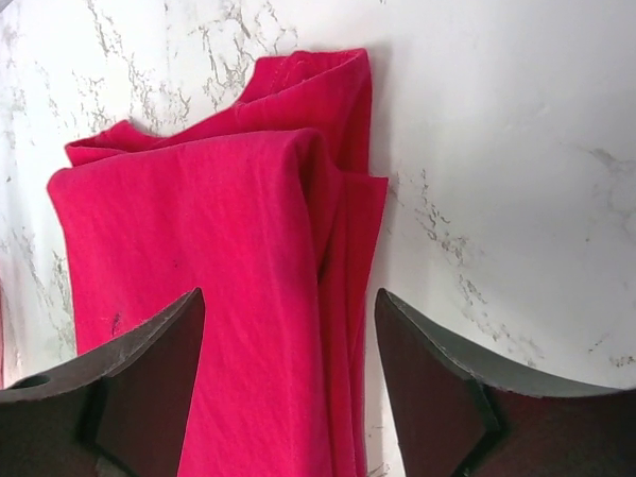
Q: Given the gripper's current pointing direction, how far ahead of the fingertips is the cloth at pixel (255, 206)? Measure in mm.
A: 44
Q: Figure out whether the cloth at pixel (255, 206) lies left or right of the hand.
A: left
